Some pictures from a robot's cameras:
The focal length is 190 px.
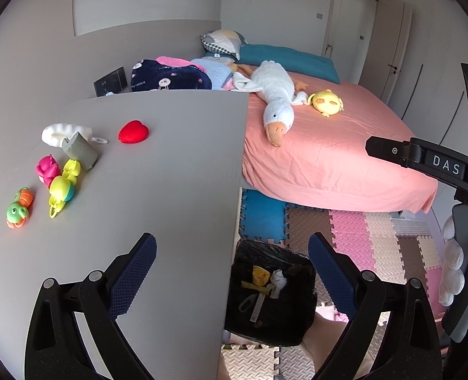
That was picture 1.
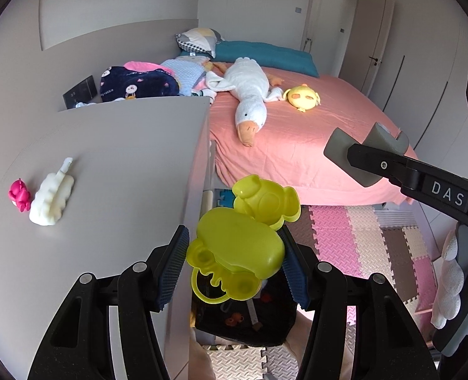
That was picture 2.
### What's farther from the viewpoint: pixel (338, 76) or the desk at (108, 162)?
Pixel (338, 76).

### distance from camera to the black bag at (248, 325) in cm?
66.9 cm.

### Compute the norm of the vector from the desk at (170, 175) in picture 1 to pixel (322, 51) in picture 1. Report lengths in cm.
321.5 cm.

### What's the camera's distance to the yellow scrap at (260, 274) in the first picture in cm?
79.3 cm.

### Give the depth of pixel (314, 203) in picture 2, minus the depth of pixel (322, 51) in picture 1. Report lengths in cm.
-107.1 cm.

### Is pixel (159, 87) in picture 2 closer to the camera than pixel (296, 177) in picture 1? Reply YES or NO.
YES.

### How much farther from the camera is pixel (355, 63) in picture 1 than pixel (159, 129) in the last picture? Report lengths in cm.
252.3 cm.

